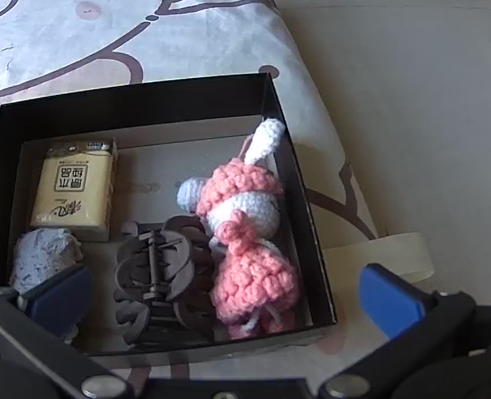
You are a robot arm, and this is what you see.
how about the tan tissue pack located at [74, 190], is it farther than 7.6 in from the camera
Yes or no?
yes
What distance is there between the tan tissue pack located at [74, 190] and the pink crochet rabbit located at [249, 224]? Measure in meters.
about 0.124 m
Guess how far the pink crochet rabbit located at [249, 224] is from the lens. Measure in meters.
about 0.234 m
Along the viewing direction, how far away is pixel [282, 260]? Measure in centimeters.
about 21.9 cm
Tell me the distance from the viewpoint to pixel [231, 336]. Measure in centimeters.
about 23.9 cm
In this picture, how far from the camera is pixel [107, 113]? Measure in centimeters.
about 28.0 cm
